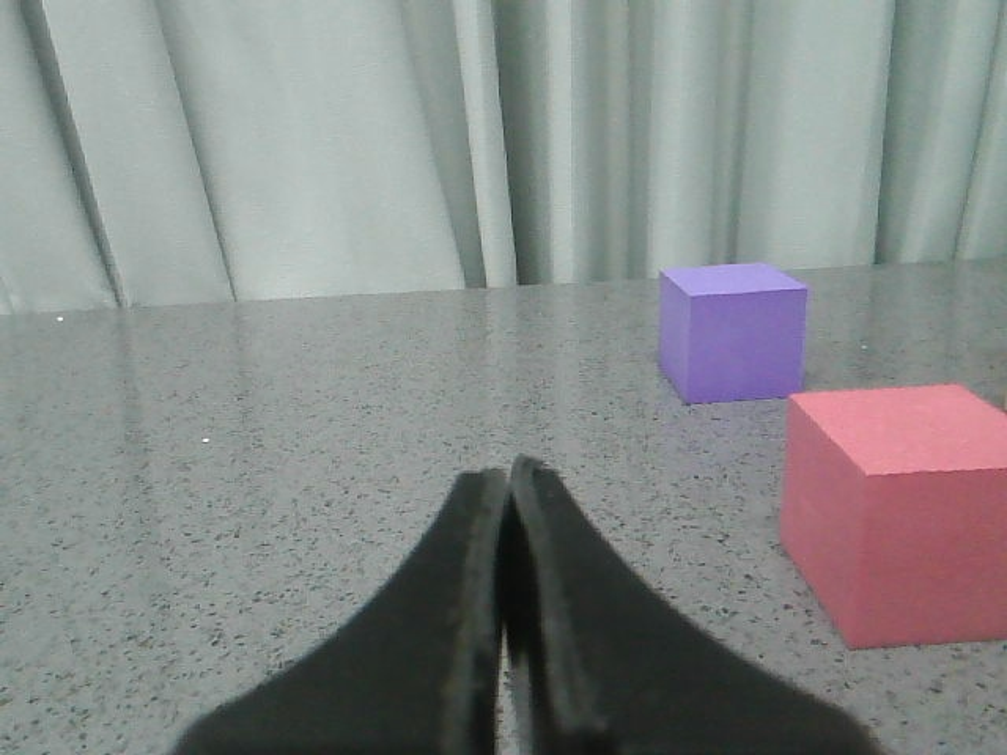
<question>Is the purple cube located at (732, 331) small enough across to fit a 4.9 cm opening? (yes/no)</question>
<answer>No.</answer>
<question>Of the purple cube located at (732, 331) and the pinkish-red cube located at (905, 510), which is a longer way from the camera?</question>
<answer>purple cube</answer>
